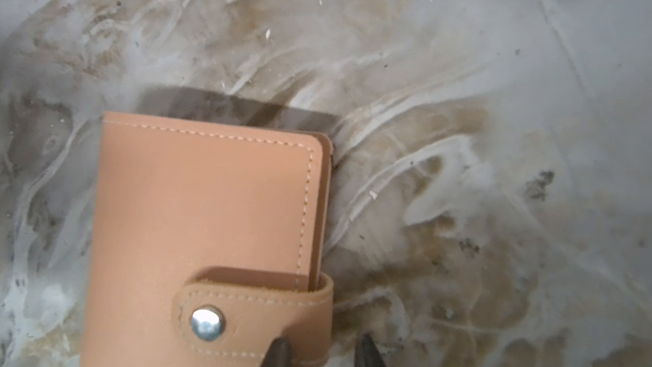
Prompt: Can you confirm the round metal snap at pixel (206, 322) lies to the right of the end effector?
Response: no

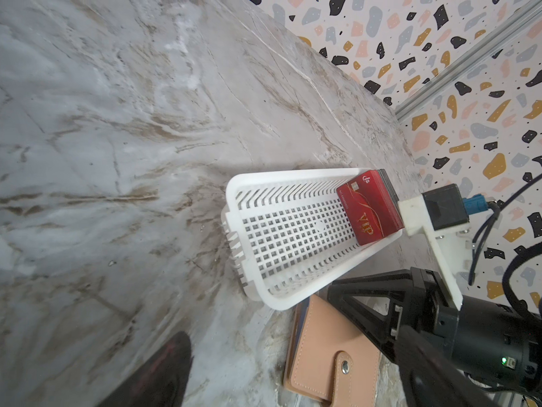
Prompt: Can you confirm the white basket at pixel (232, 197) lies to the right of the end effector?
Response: no

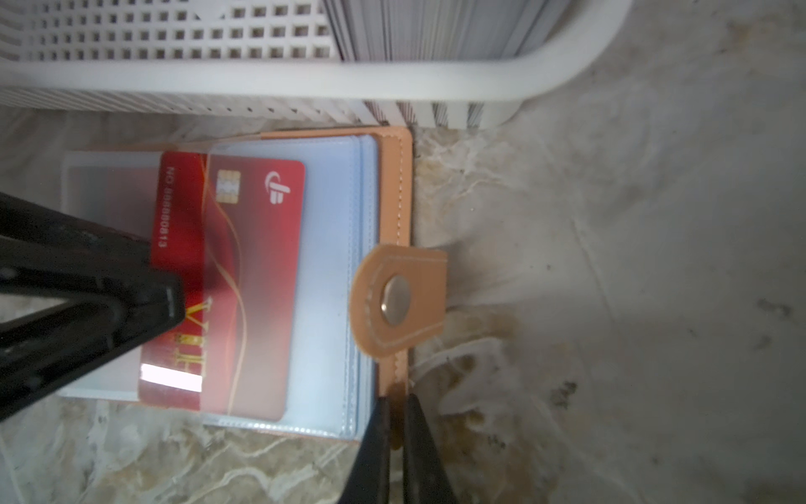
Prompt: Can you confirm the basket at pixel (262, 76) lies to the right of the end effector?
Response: no

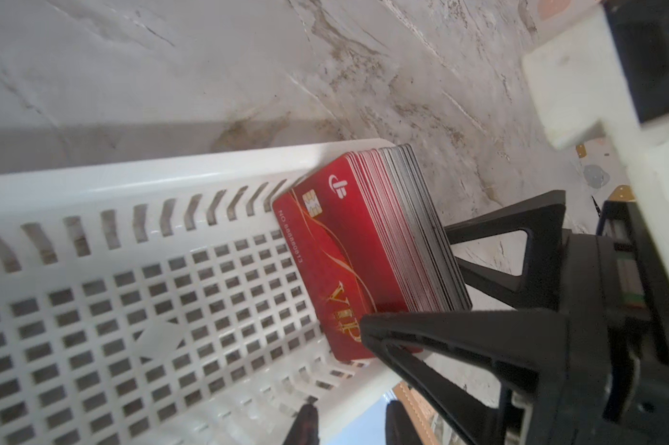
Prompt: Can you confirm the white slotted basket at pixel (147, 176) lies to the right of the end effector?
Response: no

